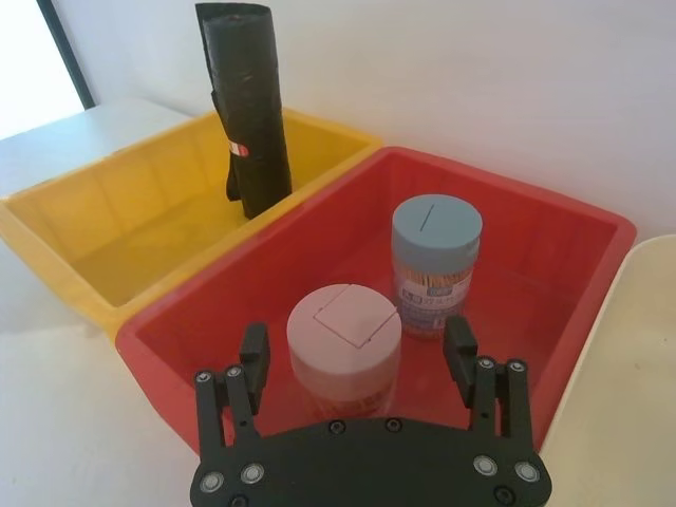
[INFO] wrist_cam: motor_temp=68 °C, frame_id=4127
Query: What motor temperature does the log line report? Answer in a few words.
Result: 68 °C
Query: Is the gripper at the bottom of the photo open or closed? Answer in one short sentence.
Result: The gripper is open.
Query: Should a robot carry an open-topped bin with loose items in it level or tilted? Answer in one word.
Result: Level
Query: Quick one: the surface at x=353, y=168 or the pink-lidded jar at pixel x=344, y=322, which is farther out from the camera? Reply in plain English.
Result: I'd go with the surface at x=353, y=168.
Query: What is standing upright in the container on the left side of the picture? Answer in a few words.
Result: A black roll
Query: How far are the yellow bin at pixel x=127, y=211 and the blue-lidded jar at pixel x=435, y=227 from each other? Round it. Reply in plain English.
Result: The distance is about 28 cm.
